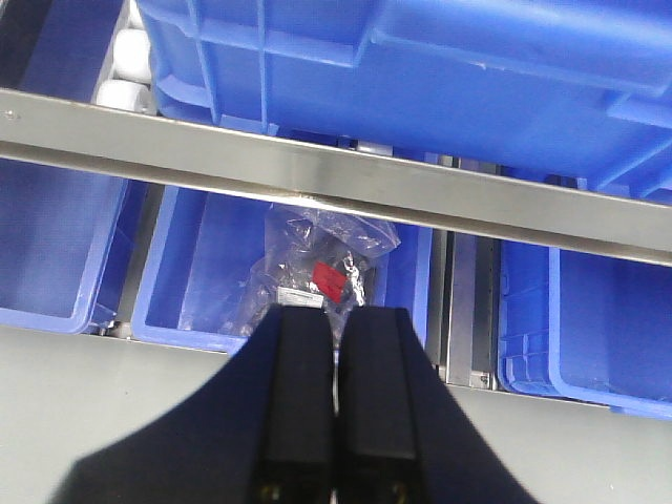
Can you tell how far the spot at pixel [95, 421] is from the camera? 0.943 m
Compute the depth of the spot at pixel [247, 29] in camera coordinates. 0.227 m
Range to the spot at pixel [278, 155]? 0.303 m
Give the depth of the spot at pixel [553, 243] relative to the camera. 0.361 m
